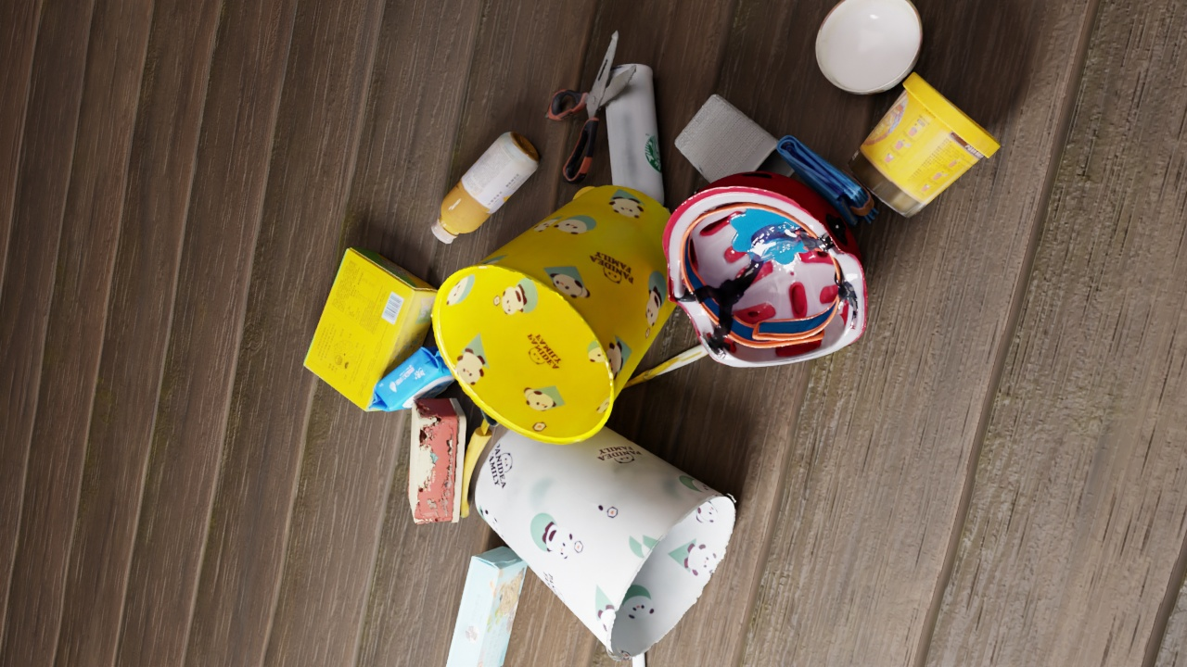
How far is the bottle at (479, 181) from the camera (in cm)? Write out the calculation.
Edge pixels: (529, 141), (437, 239)
True size ≈ 19.3 cm
Apparent size = √((529 - 437)² + (239 - 141)²) = 134 px
Focal length ≈ 850 px
Distance = focal length · true size / apparent size = 850 · 19.3 / 134 = 122.4 cm
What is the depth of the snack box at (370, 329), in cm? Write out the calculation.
Edge pixels: (394, 263), (344, 397)
True size ≈ 22.1 cm
Apparent size = √((394 - 344)² + (397 - 263)²) = 143 px
Distance = focal length · true size / apparent size = 850 · 22.1 / 143 = 131.4 cm
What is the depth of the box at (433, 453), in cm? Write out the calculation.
Edge pixels: (440, 398), (434, 523)
True size ≈ 17.8 cm
Apparent size = √((440 - 434)² + (523 - 398)²) = 125 px
Distance = focal length · true size / apparent size = 850 · 17.8 / 125 = 121.0 cm
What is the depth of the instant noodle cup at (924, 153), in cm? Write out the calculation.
Edge pixels: (959, 108), (881, 202)
True size ≈ 13.0 cm
Apparent size = √((959 - 881)² + (202 - 108)²) = 122 px
Distance = focal length · true size / apparent size = 850 · 13.0 / 122 = 90.6 cm
